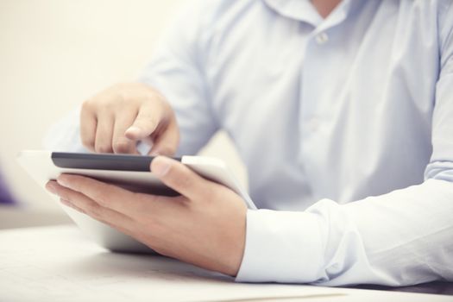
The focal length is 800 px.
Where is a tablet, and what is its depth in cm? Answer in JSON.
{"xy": [122, 178], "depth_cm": 67.5}
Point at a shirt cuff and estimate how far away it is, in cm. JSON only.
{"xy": [282, 248], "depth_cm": 70.2}
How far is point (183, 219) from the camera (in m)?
0.680
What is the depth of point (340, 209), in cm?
74.3
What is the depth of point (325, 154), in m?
1.033
